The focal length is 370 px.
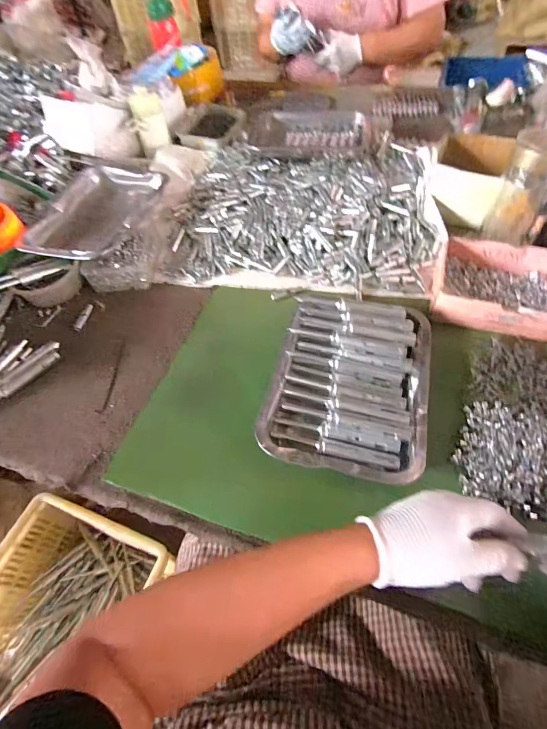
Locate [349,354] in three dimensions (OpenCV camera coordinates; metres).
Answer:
(0.096, -0.014, 0.470)

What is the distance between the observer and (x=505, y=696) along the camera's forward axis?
45.1cm

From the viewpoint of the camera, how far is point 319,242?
24.07 inches

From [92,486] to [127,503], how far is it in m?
0.048

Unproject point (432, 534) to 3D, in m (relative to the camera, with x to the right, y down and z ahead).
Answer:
(0.122, 0.130, 0.290)

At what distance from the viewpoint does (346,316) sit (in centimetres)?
48.3

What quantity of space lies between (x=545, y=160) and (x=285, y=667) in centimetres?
69.7

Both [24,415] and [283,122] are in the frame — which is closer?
[24,415]

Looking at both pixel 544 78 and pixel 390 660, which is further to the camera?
pixel 544 78

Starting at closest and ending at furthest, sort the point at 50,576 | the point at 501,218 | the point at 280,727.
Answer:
the point at 280,727 → the point at 501,218 → the point at 50,576

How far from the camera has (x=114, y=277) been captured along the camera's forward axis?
24.22 inches

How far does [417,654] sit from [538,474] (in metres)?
0.238

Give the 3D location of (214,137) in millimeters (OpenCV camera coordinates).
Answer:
(-147, -562, 891)

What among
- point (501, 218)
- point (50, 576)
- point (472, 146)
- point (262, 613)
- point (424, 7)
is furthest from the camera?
point (424, 7)

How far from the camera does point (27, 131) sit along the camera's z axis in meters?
0.806

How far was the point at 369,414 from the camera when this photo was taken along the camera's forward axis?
42.2cm

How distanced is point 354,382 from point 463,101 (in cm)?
86.8

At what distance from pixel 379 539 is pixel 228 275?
1.526ft

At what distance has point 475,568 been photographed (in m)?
0.283

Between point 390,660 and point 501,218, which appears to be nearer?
point 390,660

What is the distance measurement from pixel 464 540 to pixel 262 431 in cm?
21.6

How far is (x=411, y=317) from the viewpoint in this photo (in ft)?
1.657

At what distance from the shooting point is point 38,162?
74.7cm
